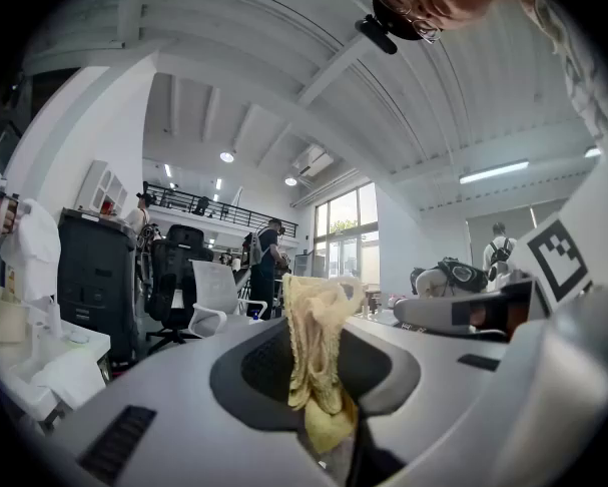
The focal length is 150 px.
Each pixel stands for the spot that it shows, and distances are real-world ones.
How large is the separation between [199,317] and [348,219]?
5.551 m

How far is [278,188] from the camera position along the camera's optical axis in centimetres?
725.5

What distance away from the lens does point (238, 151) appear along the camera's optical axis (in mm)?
5615

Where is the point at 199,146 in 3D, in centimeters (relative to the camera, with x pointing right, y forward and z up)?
(-413.6, 471.8, 381.0)

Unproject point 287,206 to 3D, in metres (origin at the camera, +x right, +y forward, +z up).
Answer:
(-0.830, 7.664, 1.890)

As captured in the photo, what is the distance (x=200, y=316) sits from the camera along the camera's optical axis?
93.2cm

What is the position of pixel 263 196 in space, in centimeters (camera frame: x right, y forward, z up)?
(-189.7, 687.4, 220.2)

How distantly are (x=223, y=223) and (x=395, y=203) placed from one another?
20.271ft

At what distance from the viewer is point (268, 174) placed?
6.913 meters

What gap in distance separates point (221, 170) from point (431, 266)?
25.516 ft

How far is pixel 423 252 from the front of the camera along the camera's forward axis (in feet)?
10.409

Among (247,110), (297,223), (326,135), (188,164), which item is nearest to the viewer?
(326,135)

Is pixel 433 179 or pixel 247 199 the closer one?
pixel 433 179

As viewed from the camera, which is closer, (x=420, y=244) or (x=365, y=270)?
(x=420, y=244)

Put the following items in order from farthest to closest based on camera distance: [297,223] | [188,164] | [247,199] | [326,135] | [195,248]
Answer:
[297,223] → [247,199] → [188,164] → [326,135] → [195,248]

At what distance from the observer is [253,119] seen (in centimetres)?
420.2

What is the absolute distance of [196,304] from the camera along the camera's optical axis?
0.873 m

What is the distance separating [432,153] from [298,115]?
6.335ft

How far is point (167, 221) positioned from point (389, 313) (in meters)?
6.681

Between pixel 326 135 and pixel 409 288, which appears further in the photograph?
pixel 409 288

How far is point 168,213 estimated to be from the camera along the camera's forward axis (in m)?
4.341

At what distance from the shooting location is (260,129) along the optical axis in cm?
463.3

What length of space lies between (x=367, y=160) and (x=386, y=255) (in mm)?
3050
